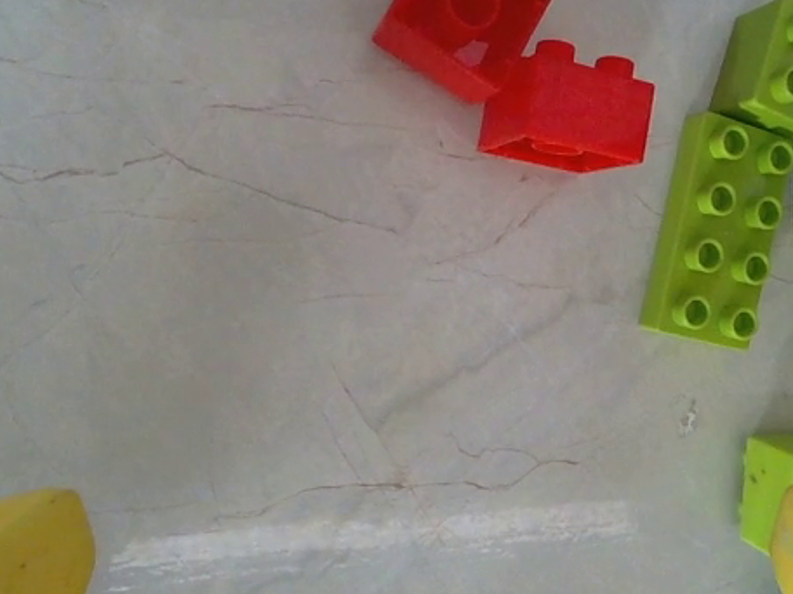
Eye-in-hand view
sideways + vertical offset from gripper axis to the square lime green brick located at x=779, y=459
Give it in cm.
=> 10cm right / 6cm down
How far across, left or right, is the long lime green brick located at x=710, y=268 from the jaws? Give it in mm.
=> 77mm right
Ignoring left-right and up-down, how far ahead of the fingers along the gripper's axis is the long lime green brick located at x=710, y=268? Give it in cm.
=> 10cm
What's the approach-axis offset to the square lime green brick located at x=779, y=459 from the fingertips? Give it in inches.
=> 3in
